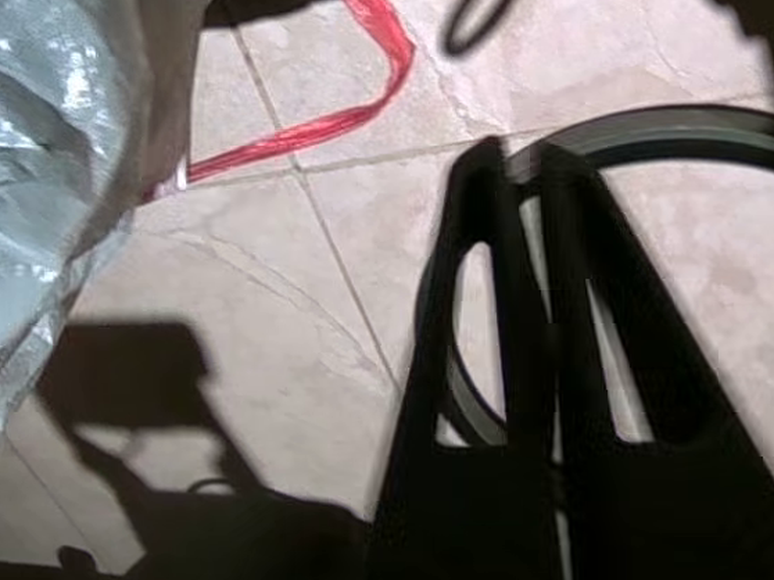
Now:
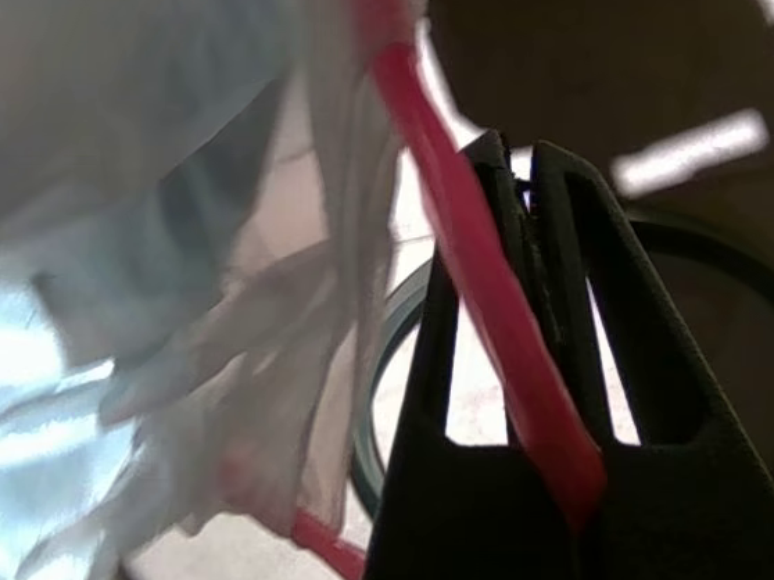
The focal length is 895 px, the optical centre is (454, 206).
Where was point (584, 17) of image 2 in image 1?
out of view
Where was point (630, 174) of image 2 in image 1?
[728, 75]
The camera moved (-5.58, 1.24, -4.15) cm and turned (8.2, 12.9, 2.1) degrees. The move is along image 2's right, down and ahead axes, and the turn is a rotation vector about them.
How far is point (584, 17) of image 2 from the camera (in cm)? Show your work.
Same point in image 1: out of view, so can't triangulate
Depth by eye ≈ 38.2 cm
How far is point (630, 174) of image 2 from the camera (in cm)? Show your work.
Same point in image 1: (728, 75)
Lens distortion: small
With the camera's turn undone = (728, 75) rotated by (-8.2, -12.9, -2.1) degrees = (514, 201)
Parallax in x = 514 − 630 = -116 px
Pixels from centre = 514 − 454 = 60 px
Depth = (focal length × move right − pixels from centre × move ahead) / parallax = (895 × (-5.58) − 60 × (-4.15)) / (-116) = (-4994.1 − (-249)) / (-116) = -4745.1 / (-116) = 40.9 cm
